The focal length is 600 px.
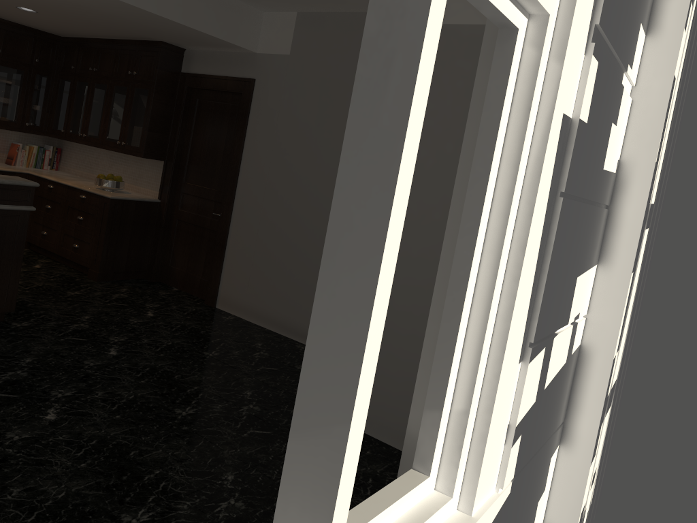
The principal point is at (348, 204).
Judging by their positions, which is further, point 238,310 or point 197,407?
point 238,310

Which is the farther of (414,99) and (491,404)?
(491,404)

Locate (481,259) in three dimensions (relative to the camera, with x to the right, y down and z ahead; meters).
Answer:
(0.42, 0.17, 1.90)

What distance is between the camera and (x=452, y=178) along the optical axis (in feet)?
11.7

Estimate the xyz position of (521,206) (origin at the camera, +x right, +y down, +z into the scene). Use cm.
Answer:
(55, 1, 191)

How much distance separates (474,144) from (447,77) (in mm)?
1717

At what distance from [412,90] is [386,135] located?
106 mm

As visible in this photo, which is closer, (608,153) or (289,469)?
(289,469)

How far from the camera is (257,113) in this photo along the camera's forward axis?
19.4 feet

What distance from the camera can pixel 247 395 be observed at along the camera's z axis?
405cm

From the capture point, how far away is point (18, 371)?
12.3 ft

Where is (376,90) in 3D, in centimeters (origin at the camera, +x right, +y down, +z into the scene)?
(6, -24, 128)

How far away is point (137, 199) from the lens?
6440 mm

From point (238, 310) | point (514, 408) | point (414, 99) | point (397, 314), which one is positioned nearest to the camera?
point (414, 99)

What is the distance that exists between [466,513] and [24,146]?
24.0 feet

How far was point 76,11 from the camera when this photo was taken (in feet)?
18.3

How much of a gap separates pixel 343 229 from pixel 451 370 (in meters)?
0.80

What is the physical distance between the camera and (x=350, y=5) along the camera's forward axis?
5148mm

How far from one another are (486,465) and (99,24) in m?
5.71

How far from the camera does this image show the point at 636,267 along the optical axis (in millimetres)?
2930

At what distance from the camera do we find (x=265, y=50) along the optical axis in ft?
19.4

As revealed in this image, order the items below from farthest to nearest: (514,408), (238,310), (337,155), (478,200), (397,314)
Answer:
(238,310), (337,155), (397,314), (514,408), (478,200)

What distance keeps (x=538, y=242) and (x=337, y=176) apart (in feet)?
3.15
